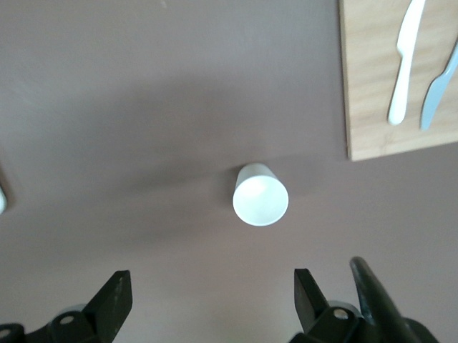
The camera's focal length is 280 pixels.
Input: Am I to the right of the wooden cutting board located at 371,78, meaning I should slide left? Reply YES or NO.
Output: NO
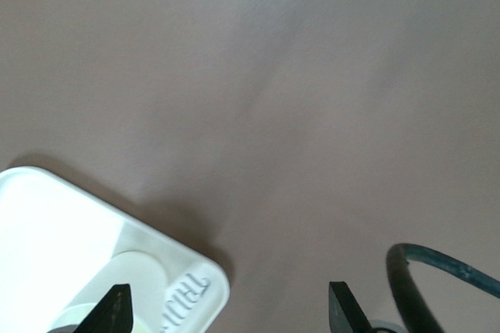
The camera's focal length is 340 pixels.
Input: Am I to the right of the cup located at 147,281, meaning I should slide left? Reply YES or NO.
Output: YES
